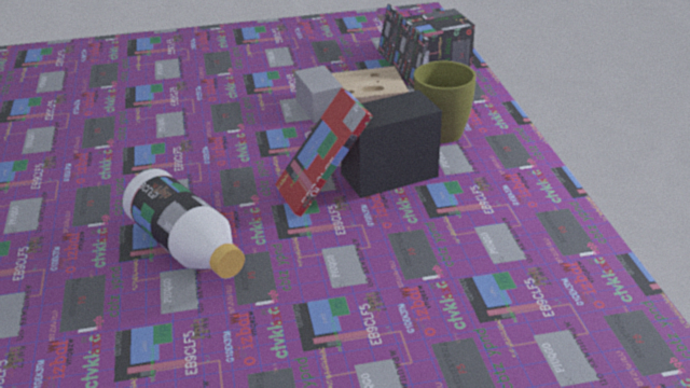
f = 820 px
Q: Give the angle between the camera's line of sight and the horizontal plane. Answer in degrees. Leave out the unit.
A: 35
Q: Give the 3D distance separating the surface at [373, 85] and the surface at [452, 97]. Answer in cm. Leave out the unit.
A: 16.9
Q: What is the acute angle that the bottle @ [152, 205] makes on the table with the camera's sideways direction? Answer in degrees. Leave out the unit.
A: 49
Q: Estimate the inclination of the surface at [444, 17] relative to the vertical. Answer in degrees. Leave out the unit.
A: 90
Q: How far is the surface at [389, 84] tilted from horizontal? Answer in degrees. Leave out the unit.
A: 1
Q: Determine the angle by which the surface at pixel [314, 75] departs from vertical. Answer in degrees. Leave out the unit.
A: 90
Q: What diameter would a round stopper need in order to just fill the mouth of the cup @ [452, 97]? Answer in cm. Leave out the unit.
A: 6.5
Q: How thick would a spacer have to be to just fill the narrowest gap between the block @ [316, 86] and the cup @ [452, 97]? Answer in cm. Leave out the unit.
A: 9.2
